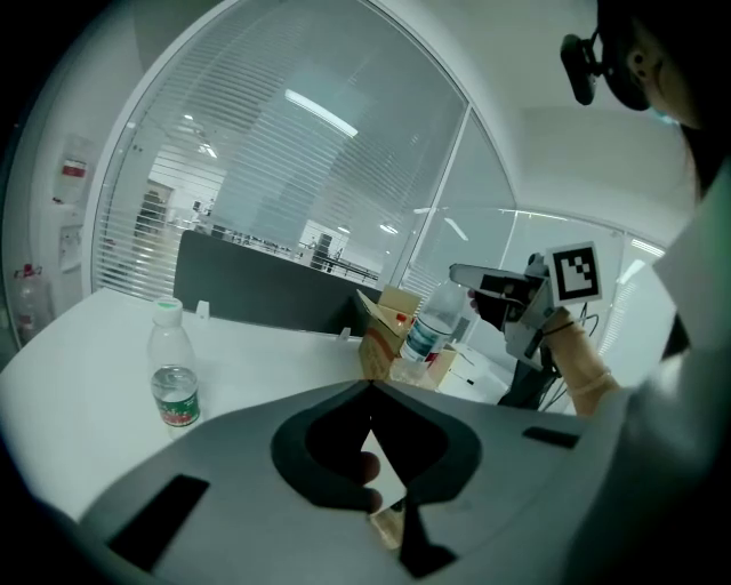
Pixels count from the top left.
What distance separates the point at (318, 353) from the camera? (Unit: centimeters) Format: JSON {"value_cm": 55.3}
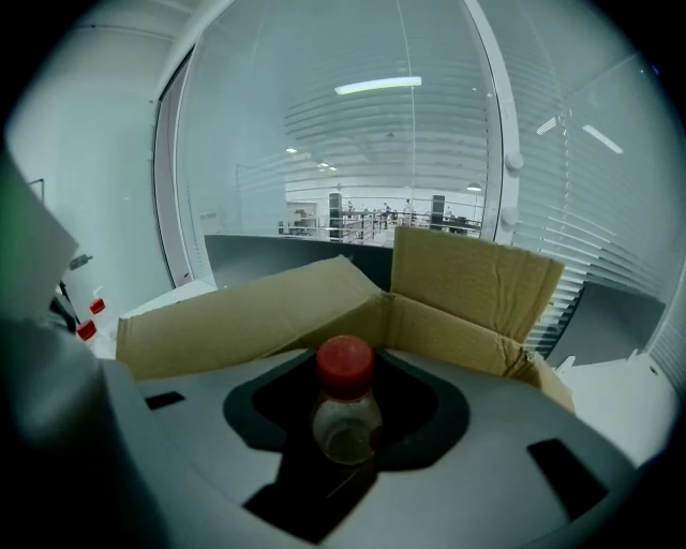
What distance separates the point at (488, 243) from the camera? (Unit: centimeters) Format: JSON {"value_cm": 11.6}
